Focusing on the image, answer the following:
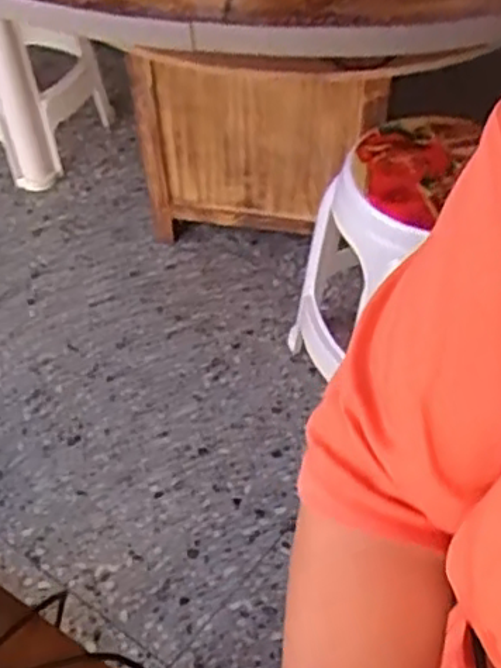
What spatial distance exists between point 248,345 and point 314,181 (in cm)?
37.4

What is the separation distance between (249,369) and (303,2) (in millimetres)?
799

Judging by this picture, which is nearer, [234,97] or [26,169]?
[234,97]

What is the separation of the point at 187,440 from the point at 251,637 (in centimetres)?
42.4

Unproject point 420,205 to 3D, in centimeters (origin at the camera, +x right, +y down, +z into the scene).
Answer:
(24.6, -17.9, 118.4)

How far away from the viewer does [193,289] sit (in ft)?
5.94

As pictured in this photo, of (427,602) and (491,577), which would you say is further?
(427,602)

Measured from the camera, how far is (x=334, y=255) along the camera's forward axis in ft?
5.23

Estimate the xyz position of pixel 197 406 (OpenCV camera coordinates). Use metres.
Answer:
(-0.105, 0.148, 1.558)

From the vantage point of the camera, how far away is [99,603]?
125.0 centimetres

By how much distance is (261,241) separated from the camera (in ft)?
6.28

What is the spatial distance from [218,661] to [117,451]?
1.536 ft

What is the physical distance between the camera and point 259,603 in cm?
123.7

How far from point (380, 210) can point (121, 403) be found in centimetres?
66.4

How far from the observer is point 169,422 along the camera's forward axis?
1.53 m

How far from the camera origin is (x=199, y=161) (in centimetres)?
181.0

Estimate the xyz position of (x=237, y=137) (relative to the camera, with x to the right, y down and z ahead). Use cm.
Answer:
(-2.6, -38.9, 171.4)

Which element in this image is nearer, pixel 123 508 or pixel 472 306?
pixel 472 306

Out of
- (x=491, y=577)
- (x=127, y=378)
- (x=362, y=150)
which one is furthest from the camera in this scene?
(x=127, y=378)

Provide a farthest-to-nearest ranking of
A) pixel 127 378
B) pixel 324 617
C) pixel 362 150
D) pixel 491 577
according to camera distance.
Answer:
pixel 127 378 > pixel 362 150 > pixel 324 617 > pixel 491 577

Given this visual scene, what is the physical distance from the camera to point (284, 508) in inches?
53.66

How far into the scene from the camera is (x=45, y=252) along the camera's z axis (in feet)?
6.25

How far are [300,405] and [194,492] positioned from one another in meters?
0.29
